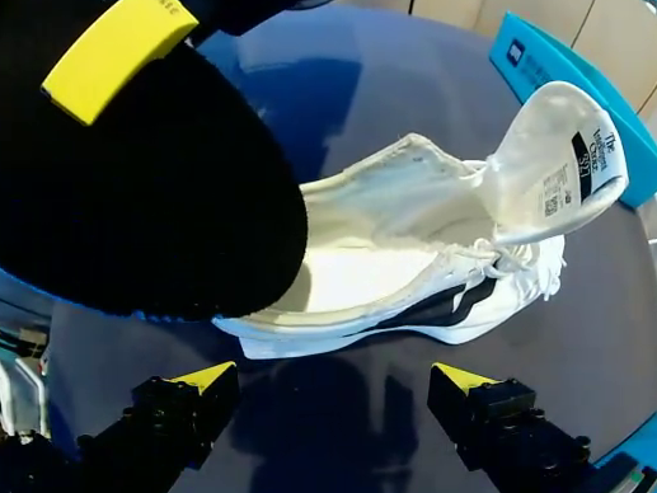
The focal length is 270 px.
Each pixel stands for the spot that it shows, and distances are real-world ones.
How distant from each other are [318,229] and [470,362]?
156 mm

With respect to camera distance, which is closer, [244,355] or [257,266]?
[257,266]

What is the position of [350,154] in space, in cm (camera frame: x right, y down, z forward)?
(2.1, -9.3, 25.9)

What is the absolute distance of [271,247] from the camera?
89 mm

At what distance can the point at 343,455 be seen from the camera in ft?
0.489

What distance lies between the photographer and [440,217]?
0.151 meters

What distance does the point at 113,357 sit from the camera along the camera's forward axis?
171mm

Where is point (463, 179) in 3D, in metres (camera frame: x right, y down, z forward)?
(0.070, -0.036, 0.124)

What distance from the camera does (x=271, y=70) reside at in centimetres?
34.0

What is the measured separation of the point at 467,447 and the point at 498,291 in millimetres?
114

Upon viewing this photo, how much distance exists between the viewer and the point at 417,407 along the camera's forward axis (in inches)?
6.43

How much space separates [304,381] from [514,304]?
0.160 metres

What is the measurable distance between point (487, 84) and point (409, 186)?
16.59 inches

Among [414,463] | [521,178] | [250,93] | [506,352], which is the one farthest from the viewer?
[250,93]

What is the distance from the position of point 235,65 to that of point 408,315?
456 mm

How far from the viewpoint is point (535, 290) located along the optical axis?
0.143 meters

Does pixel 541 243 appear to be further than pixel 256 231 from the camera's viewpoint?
Yes

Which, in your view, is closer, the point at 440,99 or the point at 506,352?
the point at 506,352

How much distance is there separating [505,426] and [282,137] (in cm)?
29.3

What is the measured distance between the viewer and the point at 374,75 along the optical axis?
0.333 metres

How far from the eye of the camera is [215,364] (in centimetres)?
17.6

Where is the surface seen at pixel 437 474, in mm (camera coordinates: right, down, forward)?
(85, 174, 137)

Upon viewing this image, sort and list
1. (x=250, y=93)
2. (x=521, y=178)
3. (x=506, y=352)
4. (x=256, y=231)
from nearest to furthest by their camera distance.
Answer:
1. (x=256, y=231)
2. (x=521, y=178)
3. (x=506, y=352)
4. (x=250, y=93)
